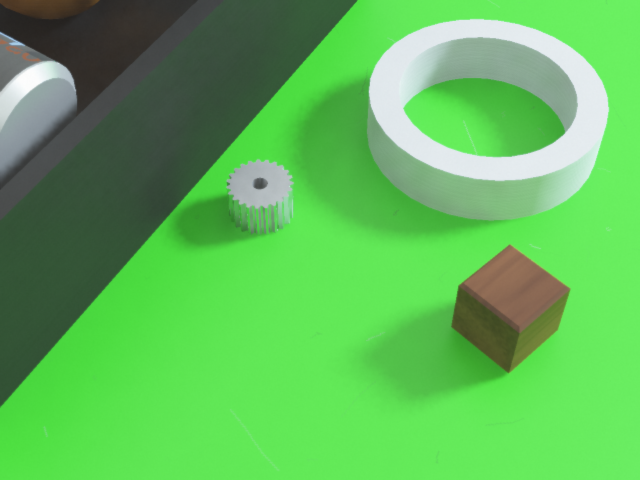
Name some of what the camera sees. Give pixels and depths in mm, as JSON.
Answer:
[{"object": "gear", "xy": [260, 197], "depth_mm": 406}, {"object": "cube", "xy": [509, 307], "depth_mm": 357}]

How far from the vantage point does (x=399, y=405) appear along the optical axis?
365mm

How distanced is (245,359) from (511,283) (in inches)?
3.98

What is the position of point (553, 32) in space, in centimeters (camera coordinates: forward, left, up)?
(50.0, -11.4, 10.2)

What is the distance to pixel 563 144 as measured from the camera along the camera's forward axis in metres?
0.416

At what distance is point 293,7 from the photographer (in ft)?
1.482

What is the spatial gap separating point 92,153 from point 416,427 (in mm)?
148

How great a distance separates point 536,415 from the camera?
1.188 ft

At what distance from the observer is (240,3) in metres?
0.407

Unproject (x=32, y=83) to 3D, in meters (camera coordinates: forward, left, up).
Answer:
(0.344, 0.097, 0.053)

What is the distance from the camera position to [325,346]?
0.381m

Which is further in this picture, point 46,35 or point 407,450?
point 46,35

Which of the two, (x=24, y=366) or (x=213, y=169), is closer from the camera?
(x=24, y=366)

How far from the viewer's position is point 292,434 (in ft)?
1.172

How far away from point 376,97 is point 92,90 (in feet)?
0.437

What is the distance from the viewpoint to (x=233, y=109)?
43.8 cm

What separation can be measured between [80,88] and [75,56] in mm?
23

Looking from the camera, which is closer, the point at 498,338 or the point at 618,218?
the point at 498,338
